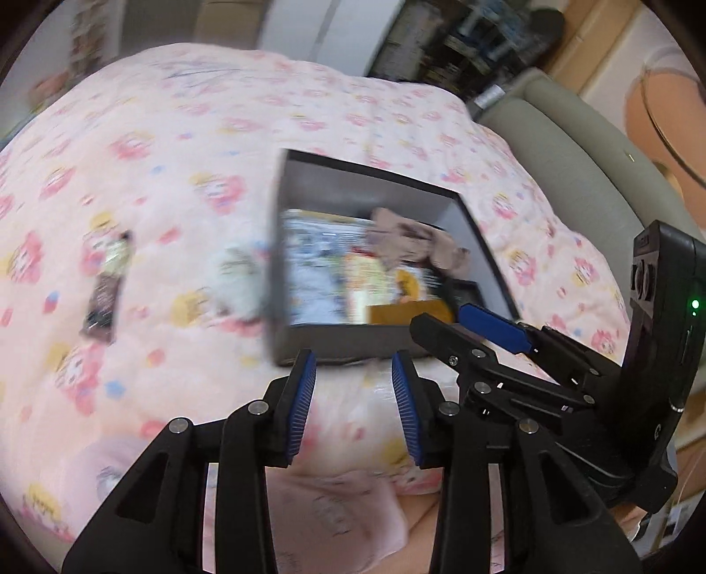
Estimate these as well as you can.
Where in the image can you see a pink folded cloth? x=335, y=507
Do you have the duvet in sight? yep
How far back from the spot at pixel x=371, y=276 is the spot at pixel x=404, y=97 along the optical axis? Roughly is fine. 589 millimetres
Point to a beige cloth, then give the depth in millimetres. x=414, y=247, 360 millimetres
What's the length of the vector from the spot at pixel x=431, y=458 to the spot at pixel x=479, y=327? Roughly is fine. 131 millimetres
